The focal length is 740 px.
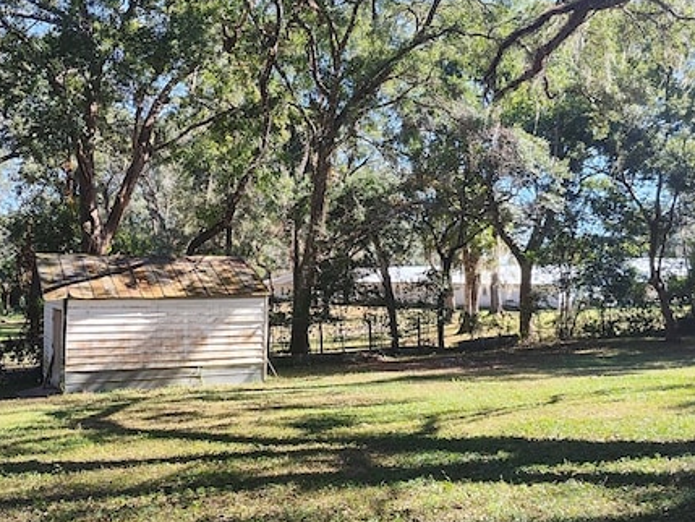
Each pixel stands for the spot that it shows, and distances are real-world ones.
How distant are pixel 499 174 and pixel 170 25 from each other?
9889mm

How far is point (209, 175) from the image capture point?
2756cm

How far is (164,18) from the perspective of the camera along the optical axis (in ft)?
51.6

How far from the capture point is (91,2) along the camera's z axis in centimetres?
1562

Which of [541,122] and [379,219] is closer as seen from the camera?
[379,219]

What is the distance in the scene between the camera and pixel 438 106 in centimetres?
1972

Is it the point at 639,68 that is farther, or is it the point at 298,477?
the point at 639,68

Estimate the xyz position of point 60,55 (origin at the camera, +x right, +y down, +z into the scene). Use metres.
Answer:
(-5.79, -4.14, 14.61)

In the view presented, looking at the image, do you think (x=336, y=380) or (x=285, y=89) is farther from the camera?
(x=285, y=89)

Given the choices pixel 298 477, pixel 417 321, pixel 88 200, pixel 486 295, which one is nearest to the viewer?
pixel 298 477

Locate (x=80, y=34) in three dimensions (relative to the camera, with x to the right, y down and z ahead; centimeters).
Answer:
(-536, -454, 1454)

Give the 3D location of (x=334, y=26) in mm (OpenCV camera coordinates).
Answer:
(-345, -6124, 19320)

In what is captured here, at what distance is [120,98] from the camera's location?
53.6ft

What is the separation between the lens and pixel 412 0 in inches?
747

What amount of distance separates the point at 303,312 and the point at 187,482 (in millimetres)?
14613

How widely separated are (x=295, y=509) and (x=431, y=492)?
3.43ft

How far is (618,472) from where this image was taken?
18.9 feet

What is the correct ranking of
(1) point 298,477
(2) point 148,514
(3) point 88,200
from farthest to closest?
(3) point 88,200 → (1) point 298,477 → (2) point 148,514

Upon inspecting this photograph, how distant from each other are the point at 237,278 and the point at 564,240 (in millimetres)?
13335

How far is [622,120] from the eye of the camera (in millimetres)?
21572

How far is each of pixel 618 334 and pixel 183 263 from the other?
14895 millimetres

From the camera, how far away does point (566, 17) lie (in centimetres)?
841

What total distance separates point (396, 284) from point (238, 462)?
70.0 ft
